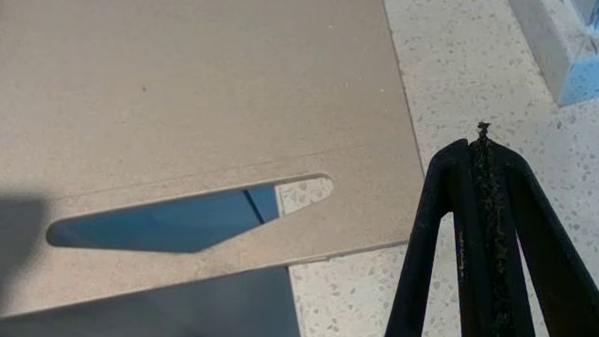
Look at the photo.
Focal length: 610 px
Question: What's the straight distance from the spot at 168,91 over to the spot at 57,196 (m)? Digits only.
Answer: 0.085

Question: What's the straight distance from the spot at 398,137 over to the cutting board seen at 181,57 (m)? Digits only.
Answer: 0.146

Question: What's the straight distance from the spot at 320,89 over to the spot at 95,235 (m)? Digits only.
Answer: 0.148

Question: What's the straight distance from the spot at 448,11 over to the spot at 598,127 (m)? Digits only.
Answer: 0.124

Question: Depth to the spot at 168,91, please. Measure in m. Digits only.
Answer: 0.384

Question: Tell me the distance from the camera to the cutting board seen at 181,57. Measure in m. Digits only.
Answer: 0.396

